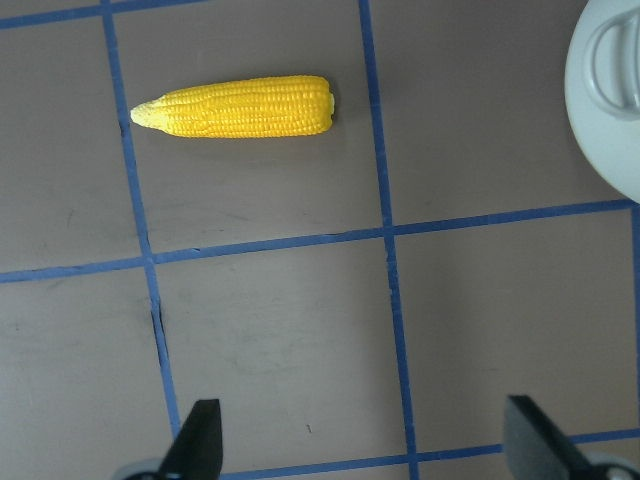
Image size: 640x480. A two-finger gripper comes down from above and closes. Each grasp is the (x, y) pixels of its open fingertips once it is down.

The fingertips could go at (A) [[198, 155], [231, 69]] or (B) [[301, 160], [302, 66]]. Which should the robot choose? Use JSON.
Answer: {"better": "A", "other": "off_balance"}

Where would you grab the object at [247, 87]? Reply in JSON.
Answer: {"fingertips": [[231, 74], [235, 150]]}

